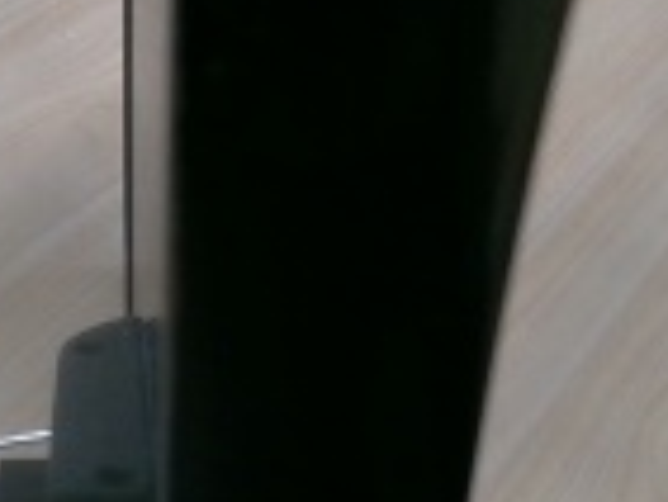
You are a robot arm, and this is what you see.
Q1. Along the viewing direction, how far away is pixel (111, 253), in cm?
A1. Around 26.3 cm

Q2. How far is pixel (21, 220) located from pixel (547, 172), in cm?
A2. Around 16.3 cm

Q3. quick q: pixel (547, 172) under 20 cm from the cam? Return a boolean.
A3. False

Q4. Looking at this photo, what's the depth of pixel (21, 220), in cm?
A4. Around 25.9 cm

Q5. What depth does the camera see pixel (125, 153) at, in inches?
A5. Around 11.2 in

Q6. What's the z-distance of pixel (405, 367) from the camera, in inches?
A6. Around 2.2 in

